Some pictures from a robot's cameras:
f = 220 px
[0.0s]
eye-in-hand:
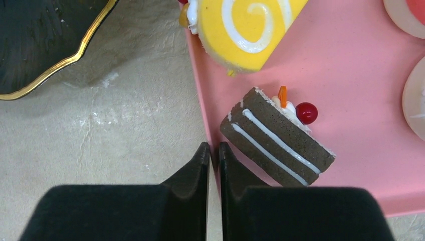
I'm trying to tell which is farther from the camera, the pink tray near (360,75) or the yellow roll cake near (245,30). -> The pink tray, it's more distant.
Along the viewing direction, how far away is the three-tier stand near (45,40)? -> The camera is 11.8 centimetres from the three-tier stand near (45,40).
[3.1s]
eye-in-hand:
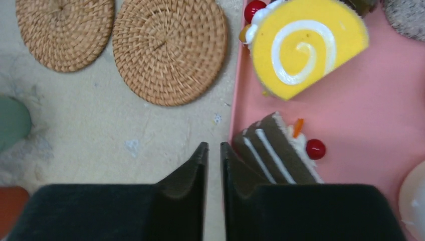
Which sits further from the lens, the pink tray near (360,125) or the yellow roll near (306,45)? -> Looks like the pink tray.
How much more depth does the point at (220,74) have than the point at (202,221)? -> Just about 6.4 centimetres.
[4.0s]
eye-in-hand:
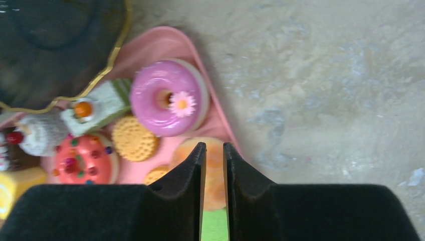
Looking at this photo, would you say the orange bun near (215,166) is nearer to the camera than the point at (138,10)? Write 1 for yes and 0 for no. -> 1
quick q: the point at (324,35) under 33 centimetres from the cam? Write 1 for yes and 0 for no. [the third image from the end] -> 1
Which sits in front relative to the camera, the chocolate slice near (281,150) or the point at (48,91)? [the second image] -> The chocolate slice near (281,150) is closer to the camera.
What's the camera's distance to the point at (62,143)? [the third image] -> Close to 21.1 centimetres.
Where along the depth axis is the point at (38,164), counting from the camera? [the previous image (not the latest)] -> I'd say 23.3 centimetres.
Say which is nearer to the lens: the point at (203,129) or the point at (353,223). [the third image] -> The point at (353,223) is nearer the lens.
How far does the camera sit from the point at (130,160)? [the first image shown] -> The depth is 16.0 centimetres.
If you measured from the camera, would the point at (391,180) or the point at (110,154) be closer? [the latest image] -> The point at (391,180) sits closer.
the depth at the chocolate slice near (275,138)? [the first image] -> Looks like 12.4 centimetres.
